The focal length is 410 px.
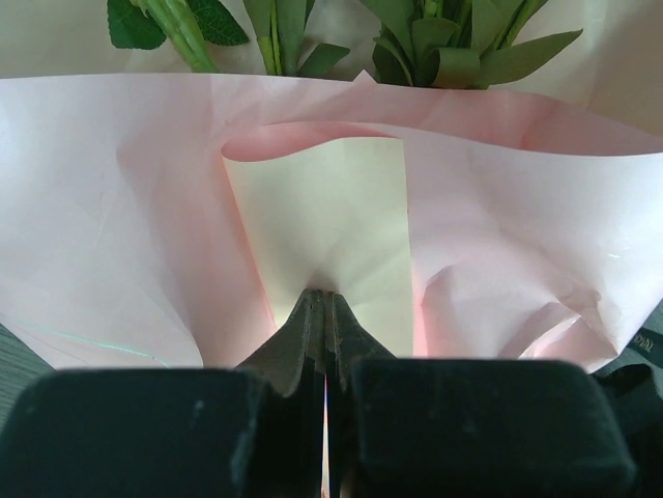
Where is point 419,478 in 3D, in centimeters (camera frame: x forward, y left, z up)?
(2.9, -0.6, -1.6)

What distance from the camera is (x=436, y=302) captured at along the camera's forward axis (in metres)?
0.149

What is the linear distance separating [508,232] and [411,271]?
3.3 cm

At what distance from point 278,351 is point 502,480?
0.212 feet

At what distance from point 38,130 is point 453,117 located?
4.74 inches

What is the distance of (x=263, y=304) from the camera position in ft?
0.497

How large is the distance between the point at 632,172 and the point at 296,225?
0.308 feet

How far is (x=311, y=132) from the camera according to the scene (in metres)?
0.115

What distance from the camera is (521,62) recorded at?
0.117 metres

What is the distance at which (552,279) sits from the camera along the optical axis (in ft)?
0.465

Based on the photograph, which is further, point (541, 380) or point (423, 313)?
point (423, 313)

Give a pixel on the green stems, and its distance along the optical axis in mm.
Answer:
(435,53), 111 mm

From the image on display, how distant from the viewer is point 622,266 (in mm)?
129

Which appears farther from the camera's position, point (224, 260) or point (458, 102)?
point (224, 260)

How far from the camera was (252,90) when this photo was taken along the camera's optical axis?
114 mm

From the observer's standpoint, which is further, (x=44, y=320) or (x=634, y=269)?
(x=44, y=320)

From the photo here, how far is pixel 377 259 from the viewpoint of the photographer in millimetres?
131

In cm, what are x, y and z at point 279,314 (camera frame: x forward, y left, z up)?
(14.8, 1.9, -2.3)
